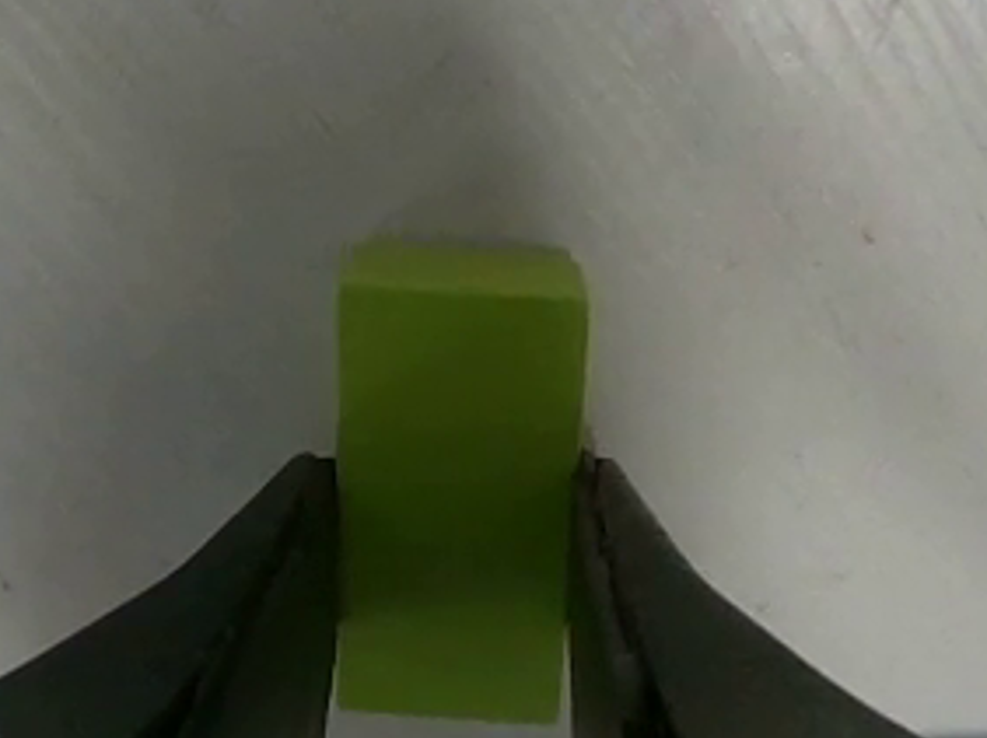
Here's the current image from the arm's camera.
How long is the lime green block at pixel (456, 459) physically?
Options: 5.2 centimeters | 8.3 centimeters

5.2 centimeters

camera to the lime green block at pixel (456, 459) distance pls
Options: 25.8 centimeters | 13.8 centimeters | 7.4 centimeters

13.8 centimeters

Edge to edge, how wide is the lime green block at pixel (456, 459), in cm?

2.4 centimeters

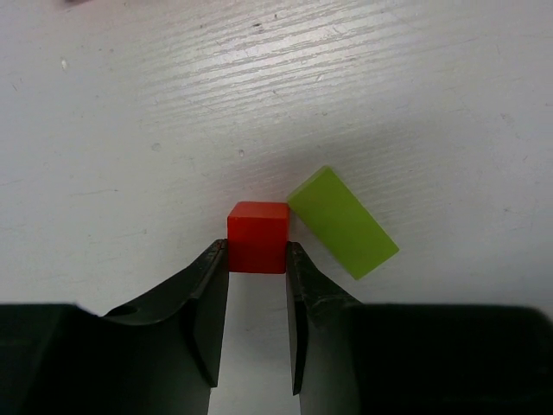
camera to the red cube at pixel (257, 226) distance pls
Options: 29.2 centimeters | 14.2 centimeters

14.2 centimeters

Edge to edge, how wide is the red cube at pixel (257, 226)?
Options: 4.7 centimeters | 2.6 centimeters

2.6 centimeters

